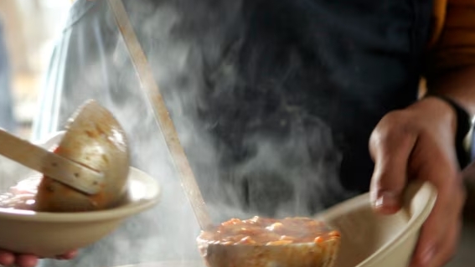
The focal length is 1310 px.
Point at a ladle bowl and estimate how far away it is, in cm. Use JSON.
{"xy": [271, 265], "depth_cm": 97.5}
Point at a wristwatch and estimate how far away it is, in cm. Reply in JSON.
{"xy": [464, 133], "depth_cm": 112.3}
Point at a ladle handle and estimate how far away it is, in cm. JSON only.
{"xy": [155, 100], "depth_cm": 104.7}
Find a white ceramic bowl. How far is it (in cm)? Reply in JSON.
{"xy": [12, 223], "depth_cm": 89.1}
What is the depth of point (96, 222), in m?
0.899
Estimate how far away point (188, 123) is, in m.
1.316
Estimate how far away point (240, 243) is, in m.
0.981
